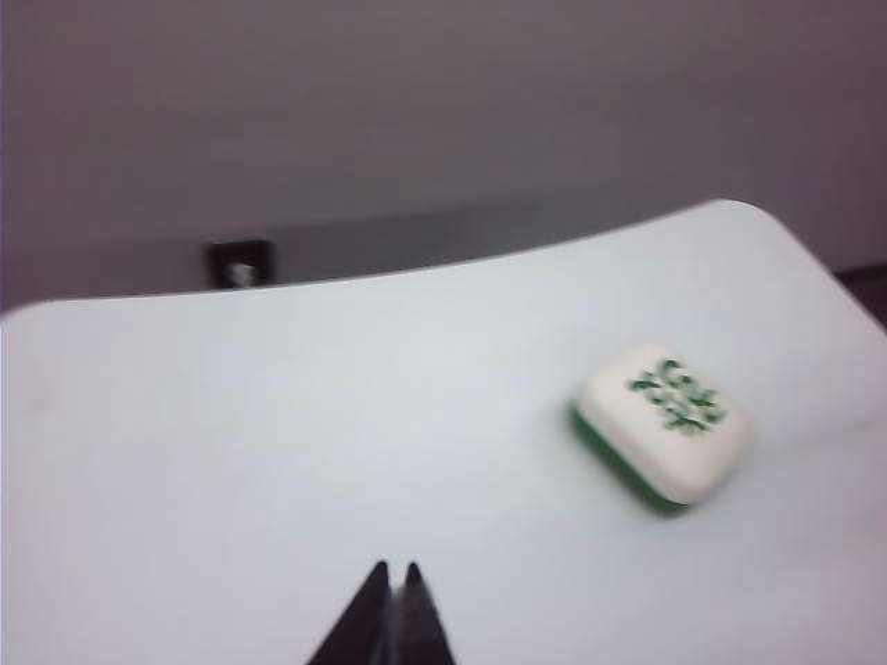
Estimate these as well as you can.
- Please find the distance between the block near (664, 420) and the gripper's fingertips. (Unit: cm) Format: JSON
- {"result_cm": 34}
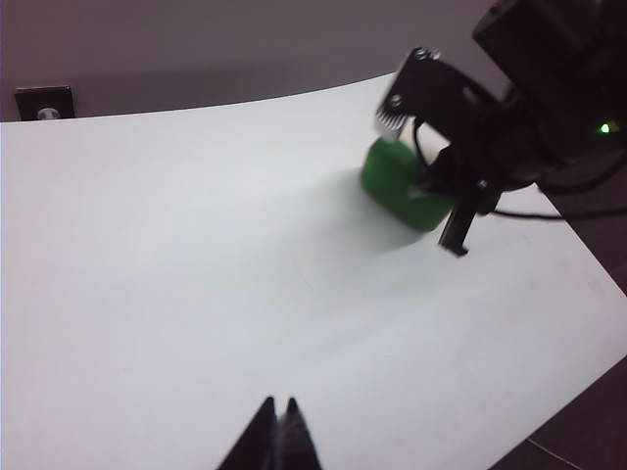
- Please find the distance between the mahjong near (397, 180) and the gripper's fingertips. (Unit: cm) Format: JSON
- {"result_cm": 36}
